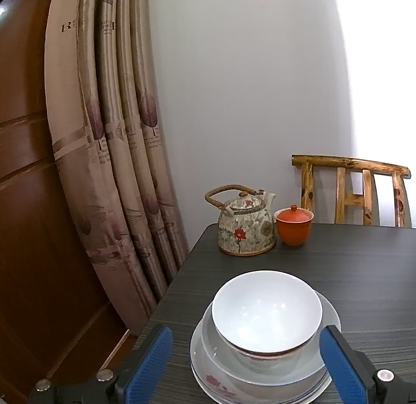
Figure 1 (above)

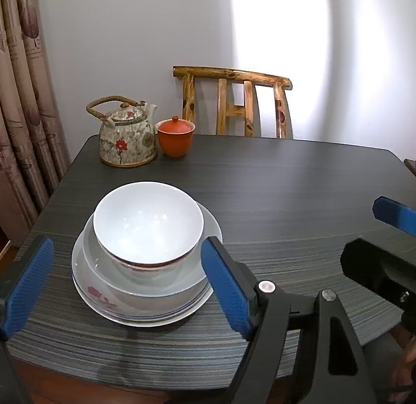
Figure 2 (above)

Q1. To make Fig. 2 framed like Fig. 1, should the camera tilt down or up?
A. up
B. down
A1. A. up

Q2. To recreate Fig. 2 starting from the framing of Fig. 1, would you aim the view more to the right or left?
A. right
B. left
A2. A. right

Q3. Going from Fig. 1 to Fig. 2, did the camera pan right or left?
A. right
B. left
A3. A. right

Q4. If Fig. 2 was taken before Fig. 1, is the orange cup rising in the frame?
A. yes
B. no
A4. B. no

